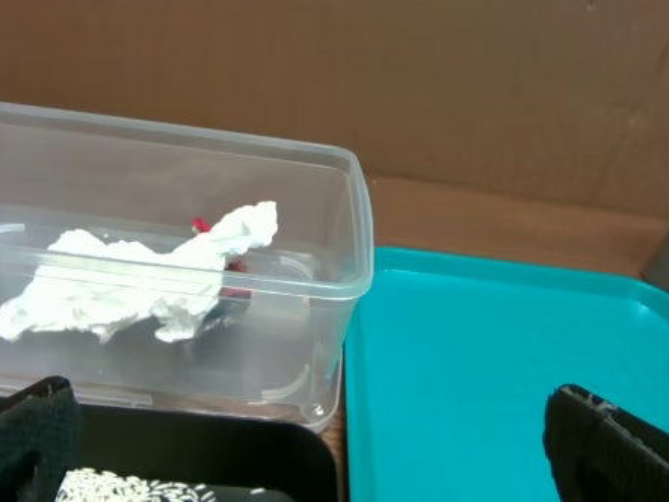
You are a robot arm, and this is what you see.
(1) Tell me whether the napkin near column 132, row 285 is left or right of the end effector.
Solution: Left.
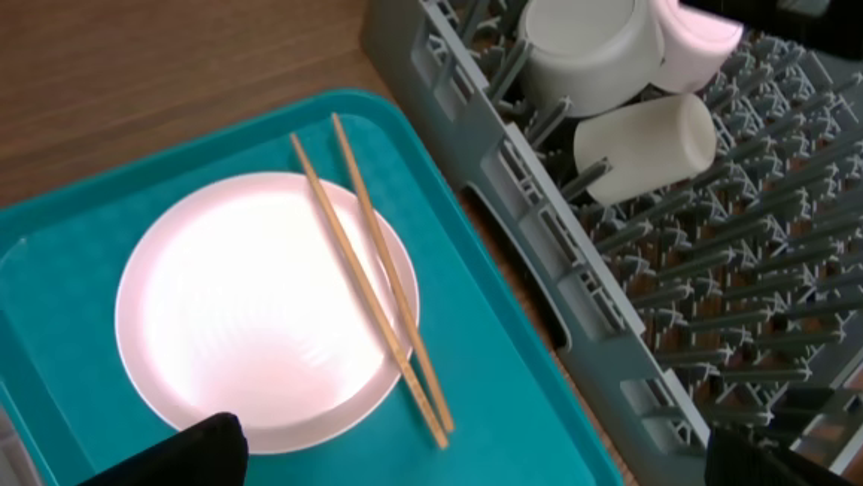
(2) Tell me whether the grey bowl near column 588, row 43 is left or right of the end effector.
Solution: Right.
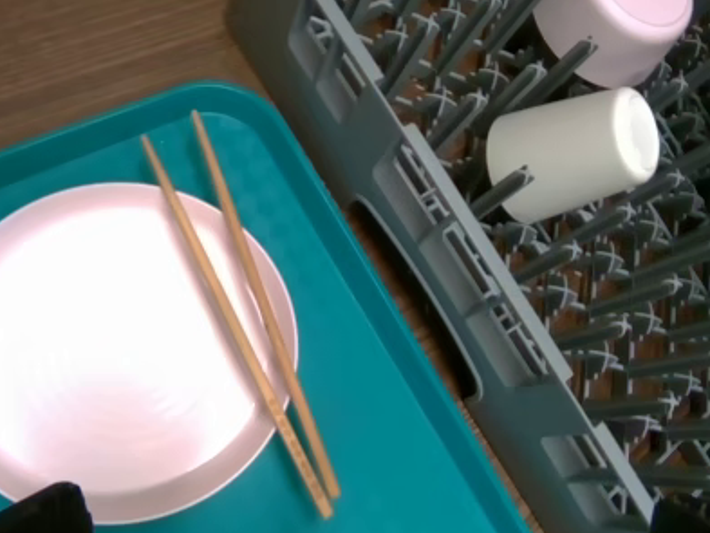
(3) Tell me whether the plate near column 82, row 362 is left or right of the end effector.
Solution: Left.
